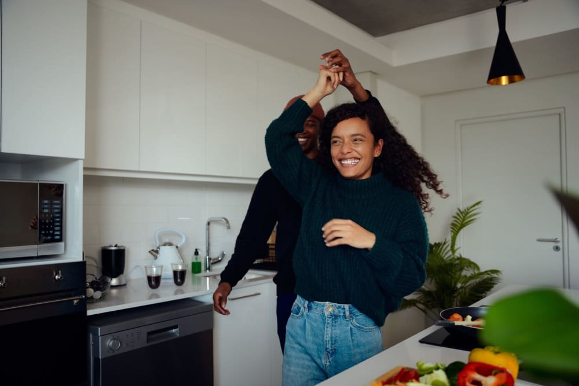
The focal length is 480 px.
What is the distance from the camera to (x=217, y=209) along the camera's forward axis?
11.3 feet

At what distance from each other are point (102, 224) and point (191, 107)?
0.86 meters

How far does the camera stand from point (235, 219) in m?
3.59

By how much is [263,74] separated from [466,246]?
2.76 metres

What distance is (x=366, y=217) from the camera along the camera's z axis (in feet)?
4.99

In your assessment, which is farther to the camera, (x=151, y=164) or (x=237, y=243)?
(x=151, y=164)

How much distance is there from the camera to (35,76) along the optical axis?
6.34 feet

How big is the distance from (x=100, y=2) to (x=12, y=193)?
1.10m

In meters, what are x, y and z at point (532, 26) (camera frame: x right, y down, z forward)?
(1.63, -1.12, 3.19)

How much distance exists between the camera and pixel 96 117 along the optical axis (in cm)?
238

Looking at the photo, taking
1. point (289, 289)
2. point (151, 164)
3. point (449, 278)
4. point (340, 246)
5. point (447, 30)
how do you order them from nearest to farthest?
point (340, 246) < point (289, 289) < point (151, 164) < point (447, 30) < point (449, 278)

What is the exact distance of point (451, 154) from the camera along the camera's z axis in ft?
15.9

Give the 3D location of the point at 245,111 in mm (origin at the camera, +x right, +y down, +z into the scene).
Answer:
(-294, -550, 3205)

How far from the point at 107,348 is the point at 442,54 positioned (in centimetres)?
303

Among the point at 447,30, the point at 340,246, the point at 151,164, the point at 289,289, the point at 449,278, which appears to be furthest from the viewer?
the point at 449,278

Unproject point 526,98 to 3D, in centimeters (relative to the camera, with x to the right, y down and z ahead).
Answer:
(218, -87, 438)

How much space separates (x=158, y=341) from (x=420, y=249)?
4.63ft

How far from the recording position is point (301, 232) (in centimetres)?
159

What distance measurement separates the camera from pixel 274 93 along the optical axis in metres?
3.44

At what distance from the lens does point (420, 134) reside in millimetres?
4961

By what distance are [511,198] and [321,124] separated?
339cm

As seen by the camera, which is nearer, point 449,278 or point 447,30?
point 447,30

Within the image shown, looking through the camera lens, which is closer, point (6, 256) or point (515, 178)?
point (6, 256)
